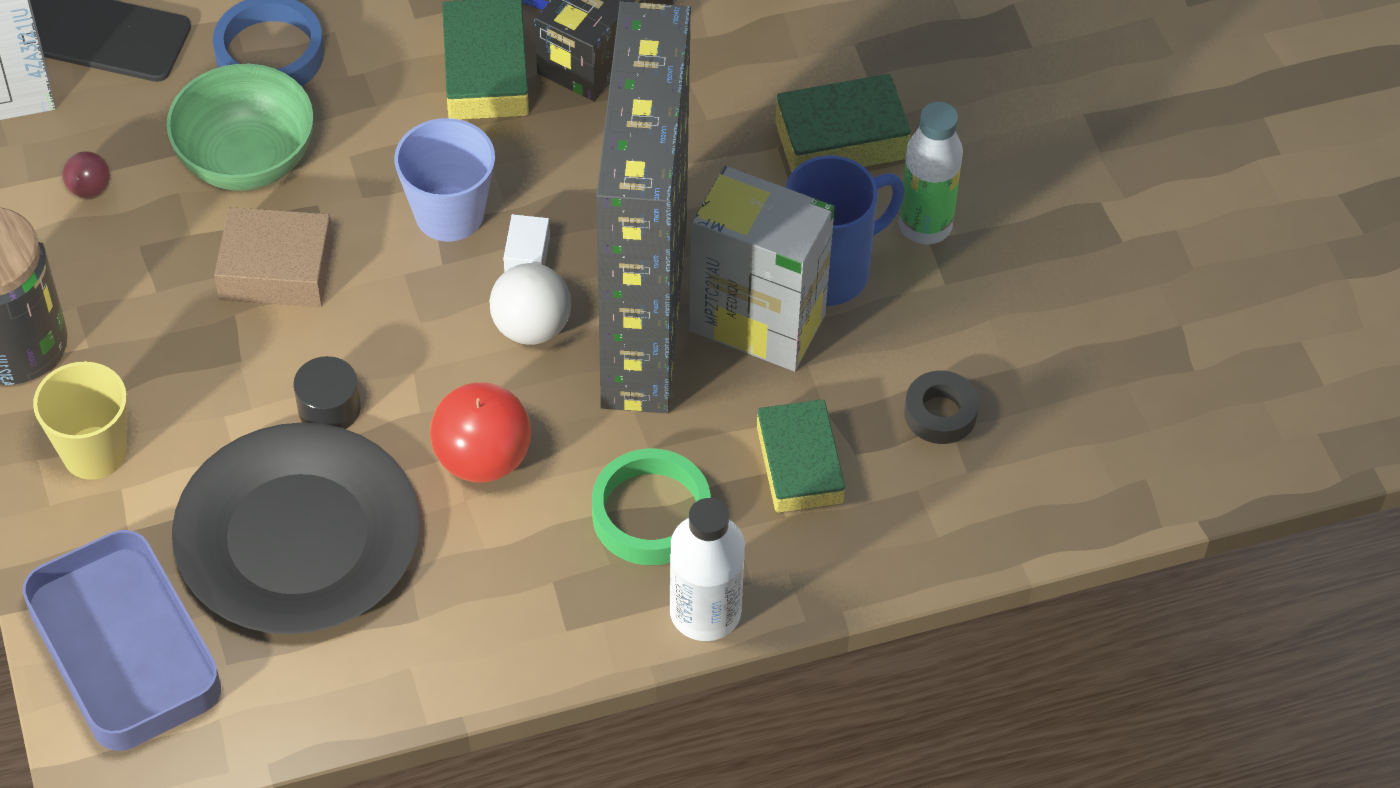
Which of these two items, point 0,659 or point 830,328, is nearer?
point 830,328

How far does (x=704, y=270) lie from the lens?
8.035 feet

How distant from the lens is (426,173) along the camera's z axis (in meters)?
2.584

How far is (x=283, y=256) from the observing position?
252.2 cm

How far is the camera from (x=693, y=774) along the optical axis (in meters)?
3.112

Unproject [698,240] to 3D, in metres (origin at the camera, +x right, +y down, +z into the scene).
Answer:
(-0.001, -0.122, 2.420)

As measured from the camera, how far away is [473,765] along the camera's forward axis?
3.114 m

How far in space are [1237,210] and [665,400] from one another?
1.745 ft

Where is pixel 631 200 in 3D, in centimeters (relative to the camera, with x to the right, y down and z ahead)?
(-5.0, -14.3, 224.9)

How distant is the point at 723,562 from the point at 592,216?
1.411 feet

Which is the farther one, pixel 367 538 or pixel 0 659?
pixel 0 659

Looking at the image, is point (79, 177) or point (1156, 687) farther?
point (1156, 687)

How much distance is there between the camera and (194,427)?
2470mm

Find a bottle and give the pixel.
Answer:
(931, 176)

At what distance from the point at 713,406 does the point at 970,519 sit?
0.230 m

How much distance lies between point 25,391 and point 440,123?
0.406 meters

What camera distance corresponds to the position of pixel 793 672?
10.430ft

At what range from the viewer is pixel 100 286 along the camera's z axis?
8.353 feet
